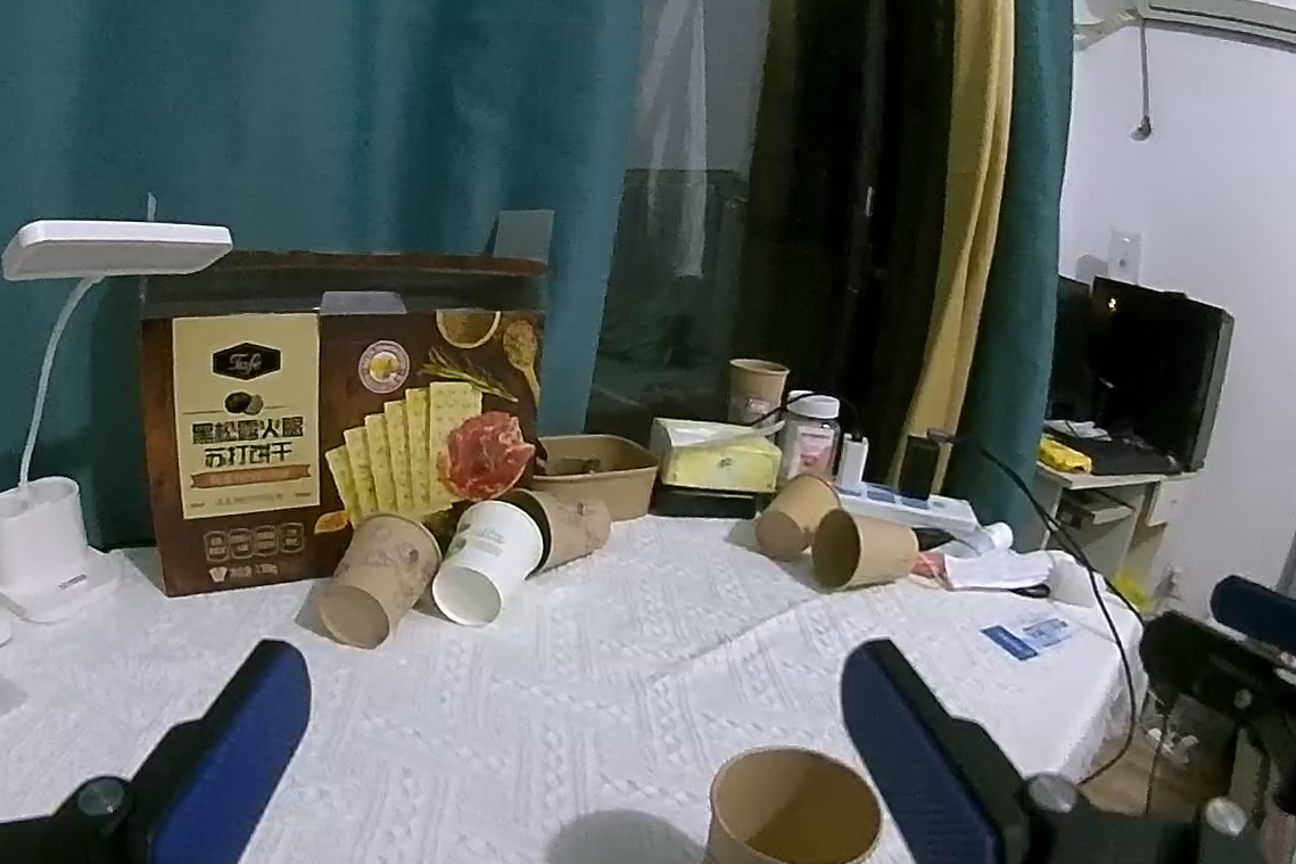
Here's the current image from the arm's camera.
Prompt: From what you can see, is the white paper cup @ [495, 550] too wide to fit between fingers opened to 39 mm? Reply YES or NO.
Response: YES

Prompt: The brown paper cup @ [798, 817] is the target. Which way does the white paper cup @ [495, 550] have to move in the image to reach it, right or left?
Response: Right

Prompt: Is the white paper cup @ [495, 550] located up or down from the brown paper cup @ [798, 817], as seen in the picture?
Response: Up

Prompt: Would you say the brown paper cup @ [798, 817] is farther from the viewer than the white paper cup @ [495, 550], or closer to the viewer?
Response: Closer

